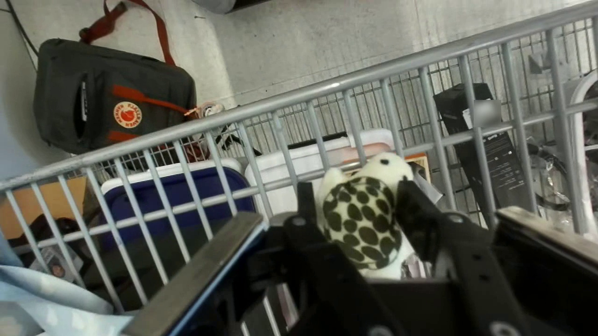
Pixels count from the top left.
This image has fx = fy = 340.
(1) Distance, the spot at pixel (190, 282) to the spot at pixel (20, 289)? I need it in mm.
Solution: 189 millimetres
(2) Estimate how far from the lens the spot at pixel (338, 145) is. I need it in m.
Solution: 0.597 metres
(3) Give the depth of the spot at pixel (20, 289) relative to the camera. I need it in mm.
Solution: 209 millimetres
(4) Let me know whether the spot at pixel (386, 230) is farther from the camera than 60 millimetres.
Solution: Yes
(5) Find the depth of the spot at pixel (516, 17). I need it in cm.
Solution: 79.7 centimetres
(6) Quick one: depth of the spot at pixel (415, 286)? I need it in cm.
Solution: 9.4 centimetres
